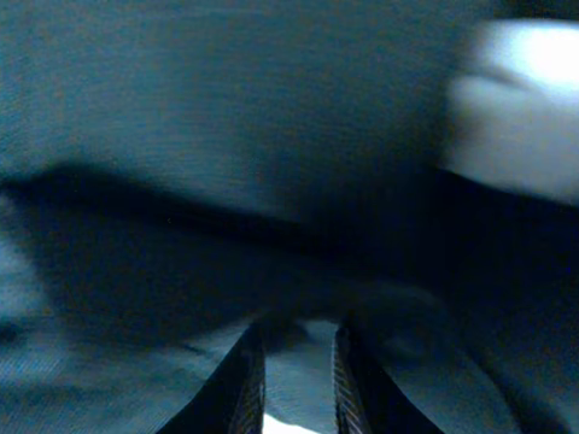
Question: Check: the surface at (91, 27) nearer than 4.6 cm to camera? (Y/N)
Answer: N.

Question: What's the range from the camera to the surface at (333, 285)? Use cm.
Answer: Measured from the camera, the surface at (333, 285) is 10.9 cm away.

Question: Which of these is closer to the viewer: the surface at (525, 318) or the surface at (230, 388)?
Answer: The surface at (525, 318) and the surface at (230, 388) differ in depth, and the closer of them is the surface at (230, 388).

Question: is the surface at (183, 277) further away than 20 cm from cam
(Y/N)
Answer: N.

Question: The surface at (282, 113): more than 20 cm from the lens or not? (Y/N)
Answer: N.

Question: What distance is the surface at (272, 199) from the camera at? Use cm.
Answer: The distance between the lens and the surface at (272, 199) is 10.6 cm.

